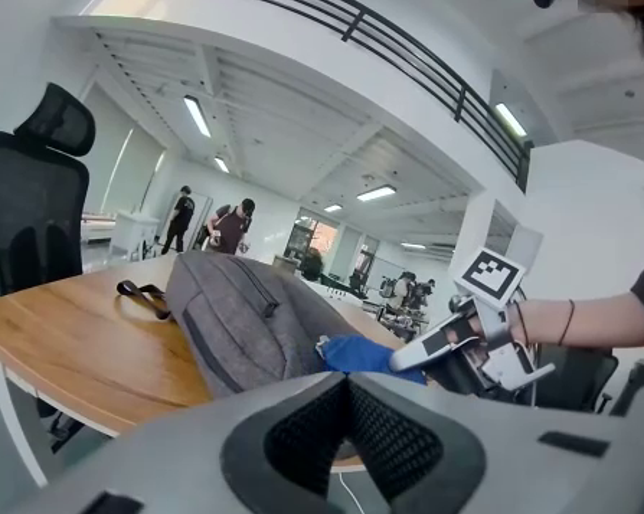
how far the surface at (479,331) from the surface at (528,255)
[m] 2.0
Let me know the depth of the surface at (528,255). [m] 1.4
So which is further, the surface at (479,331) or the surface at (347,160)? surface at (347,160)
Pick the farther one: the surface at (190,405) or the surface at (490,193). surface at (490,193)
how far away is the surface at (190,405) from the surface at (313,197)
[m] 5.1
Which object, the surface at (360,167) or the surface at (313,197), has more distance to the camera? surface at (313,197)
I'm wondering how far the surface at (490,193) is from the surface at (347,160). [m] 2.2
